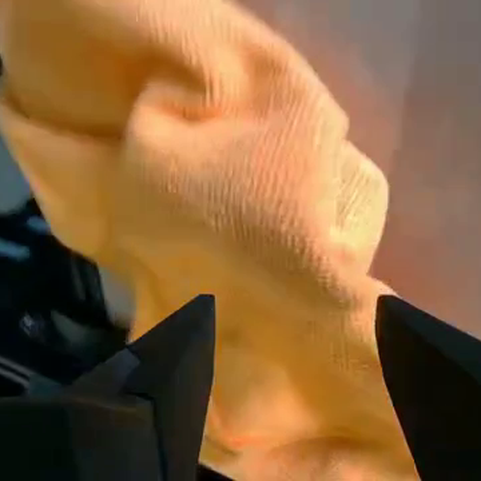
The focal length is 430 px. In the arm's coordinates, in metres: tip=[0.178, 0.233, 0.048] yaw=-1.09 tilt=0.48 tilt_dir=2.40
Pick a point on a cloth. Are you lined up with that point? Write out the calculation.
Cloth: at (265, 201)
Spot straight below the gripper: (327, 281)
Gap right in the picture: about -0.018 m
Gap up in the picture: about 0.023 m
Picture right, in the arm's axes = (cos(yaw), sin(yaw)) = (cos(-1.09), sin(-1.09)) = (0.462, -0.887)
Picture up, in the arm's axes = (-sin(yaw), cos(yaw)) = (0.887, 0.462)
Move = gap right * picture right + gap up * picture up = -0.018 * (0.462, -0.887) + 0.023 * (0.887, 0.462) = (0.012, 0.027) m
New position = tip + move = (0.178, 0.233) + (0.012, 0.027) = (0.190, 0.260) m
Length of the move = sqrt(0.012^2 + 0.027^2) = 0.030 m
Lined up (within 0.02 m)? 0.030 >= 0.02, so no
